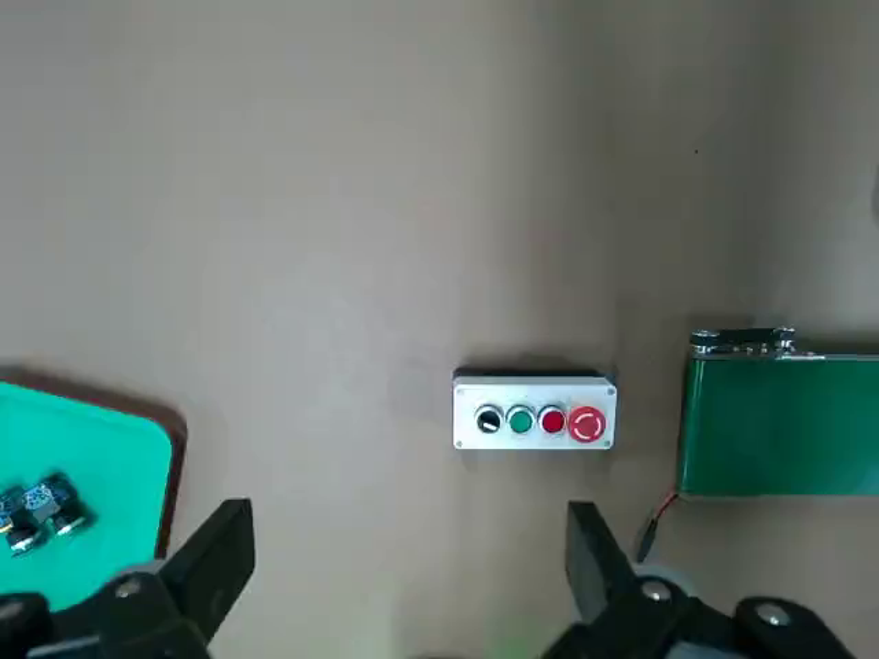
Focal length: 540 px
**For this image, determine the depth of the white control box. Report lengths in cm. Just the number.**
55.6

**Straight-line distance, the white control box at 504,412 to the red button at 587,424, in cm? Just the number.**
8.4

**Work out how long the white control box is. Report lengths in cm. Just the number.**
16.8

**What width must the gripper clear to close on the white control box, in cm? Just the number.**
7.6

